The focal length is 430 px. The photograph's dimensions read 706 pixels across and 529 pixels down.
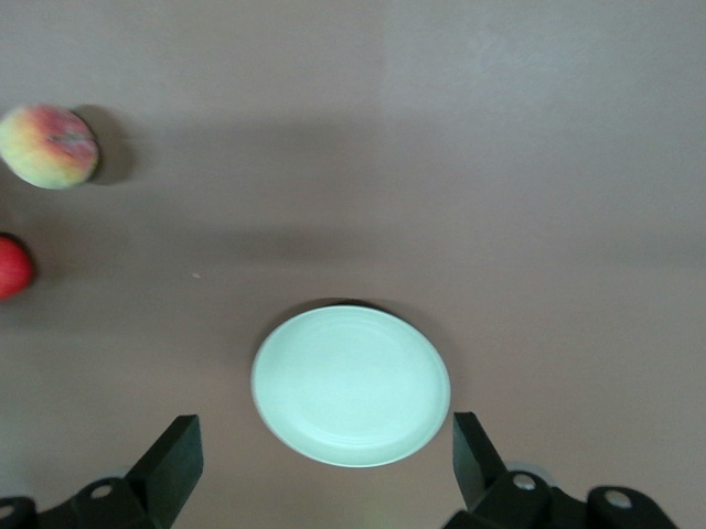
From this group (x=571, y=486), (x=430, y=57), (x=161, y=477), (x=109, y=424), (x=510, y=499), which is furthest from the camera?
(x=109, y=424)

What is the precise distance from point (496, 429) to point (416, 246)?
256mm

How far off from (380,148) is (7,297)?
1.451ft

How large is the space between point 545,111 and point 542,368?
0.276 metres

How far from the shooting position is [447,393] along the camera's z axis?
18.85 inches

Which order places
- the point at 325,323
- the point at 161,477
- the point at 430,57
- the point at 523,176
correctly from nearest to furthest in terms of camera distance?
the point at 161,477
the point at 430,57
the point at 523,176
the point at 325,323

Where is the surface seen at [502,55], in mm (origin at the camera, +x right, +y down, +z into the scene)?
(129, -185, 372)

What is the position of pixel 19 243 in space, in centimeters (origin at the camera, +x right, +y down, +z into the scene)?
(-38.7, -2.7, 48.7)

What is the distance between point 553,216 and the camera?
0.418 metres

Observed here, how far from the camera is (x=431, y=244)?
440mm

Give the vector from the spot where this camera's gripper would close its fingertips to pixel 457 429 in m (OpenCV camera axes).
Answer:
(0.045, -0.005, -0.022)

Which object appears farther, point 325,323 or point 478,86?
point 325,323

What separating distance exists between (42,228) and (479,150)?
482 mm

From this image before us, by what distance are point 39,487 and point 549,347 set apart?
743 millimetres

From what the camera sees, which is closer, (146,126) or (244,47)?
(244,47)

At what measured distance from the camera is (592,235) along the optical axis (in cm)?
42.1

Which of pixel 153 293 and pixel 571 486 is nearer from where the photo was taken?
pixel 153 293

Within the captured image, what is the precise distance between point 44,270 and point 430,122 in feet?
1.538

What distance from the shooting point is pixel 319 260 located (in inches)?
18.08

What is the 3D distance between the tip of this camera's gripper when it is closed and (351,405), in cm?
36.6

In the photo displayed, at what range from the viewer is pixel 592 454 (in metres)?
0.516

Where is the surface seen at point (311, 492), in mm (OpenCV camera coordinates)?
(-61, 311, 584)

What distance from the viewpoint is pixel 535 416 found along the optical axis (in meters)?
0.504

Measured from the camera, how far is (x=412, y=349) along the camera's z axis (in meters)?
0.476

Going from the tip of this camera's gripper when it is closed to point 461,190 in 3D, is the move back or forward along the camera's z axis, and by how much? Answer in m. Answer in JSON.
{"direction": "forward", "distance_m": 0.254}

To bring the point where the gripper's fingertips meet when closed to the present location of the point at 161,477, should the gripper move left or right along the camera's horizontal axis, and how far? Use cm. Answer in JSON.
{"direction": "left", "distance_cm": 4.4}

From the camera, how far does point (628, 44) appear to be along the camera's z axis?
36.0 centimetres
